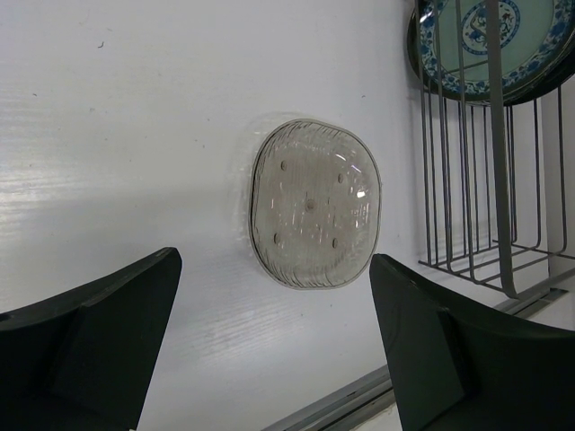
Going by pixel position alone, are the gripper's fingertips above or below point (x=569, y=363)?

above

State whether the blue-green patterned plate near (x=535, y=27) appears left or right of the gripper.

right

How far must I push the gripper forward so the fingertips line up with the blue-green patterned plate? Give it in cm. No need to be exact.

27

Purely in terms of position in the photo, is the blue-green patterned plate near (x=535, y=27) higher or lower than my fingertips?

higher

